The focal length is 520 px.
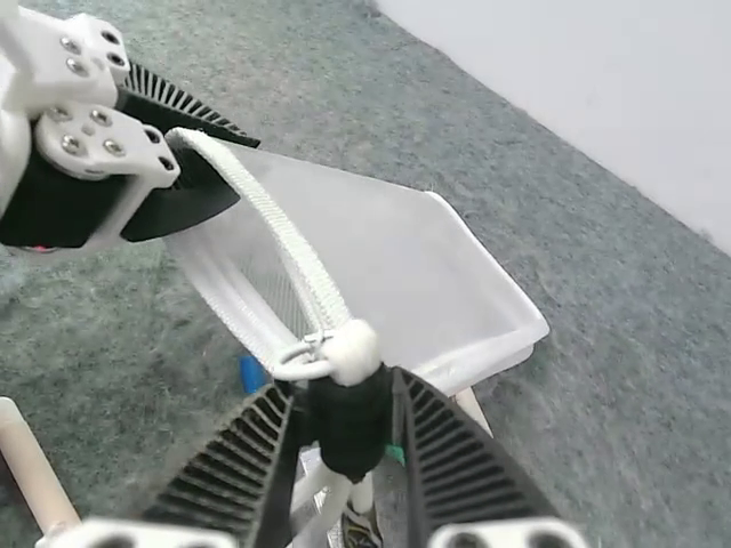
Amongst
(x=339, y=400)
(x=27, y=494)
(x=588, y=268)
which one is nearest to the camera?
(x=339, y=400)

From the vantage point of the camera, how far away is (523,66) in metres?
0.488

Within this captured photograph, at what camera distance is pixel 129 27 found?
1.408 feet

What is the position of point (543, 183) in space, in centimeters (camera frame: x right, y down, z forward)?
(15.2, -7.2, 43.1)

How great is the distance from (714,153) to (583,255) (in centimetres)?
15.3

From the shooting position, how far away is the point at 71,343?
249 millimetres

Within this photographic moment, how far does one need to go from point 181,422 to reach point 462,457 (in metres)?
0.180

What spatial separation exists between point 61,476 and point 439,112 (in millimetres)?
390

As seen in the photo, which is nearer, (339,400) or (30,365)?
(339,400)

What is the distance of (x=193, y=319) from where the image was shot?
0.883ft

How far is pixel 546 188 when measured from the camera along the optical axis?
0.427m

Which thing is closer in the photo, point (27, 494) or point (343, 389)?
point (343, 389)

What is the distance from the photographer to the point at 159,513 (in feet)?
0.253

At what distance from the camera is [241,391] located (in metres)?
0.251

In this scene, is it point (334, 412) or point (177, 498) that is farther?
point (334, 412)

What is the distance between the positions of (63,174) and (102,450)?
13.4 centimetres

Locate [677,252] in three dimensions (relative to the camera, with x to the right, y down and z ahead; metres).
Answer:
(0.253, -0.014, 0.413)

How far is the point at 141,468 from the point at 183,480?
0.529 ft

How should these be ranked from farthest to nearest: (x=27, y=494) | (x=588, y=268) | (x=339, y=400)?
(x=588, y=268) > (x=27, y=494) > (x=339, y=400)

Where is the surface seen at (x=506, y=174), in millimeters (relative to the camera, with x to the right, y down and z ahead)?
(122, -80, 429)

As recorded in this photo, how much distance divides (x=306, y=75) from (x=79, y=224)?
337 millimetres

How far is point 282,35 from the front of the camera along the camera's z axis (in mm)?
481

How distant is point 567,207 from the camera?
1.370 ft
